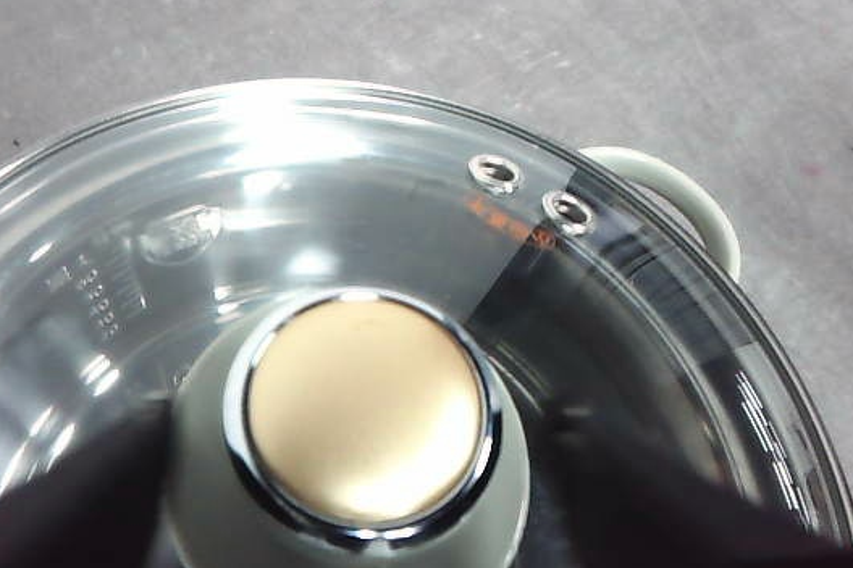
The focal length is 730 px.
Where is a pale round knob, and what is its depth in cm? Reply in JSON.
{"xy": [367, 394], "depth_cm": 12.4}
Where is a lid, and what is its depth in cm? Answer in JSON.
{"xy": [62, 299], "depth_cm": 20.0}
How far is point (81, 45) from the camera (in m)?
0.41
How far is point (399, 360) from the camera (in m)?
0.13
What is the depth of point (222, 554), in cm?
12.0
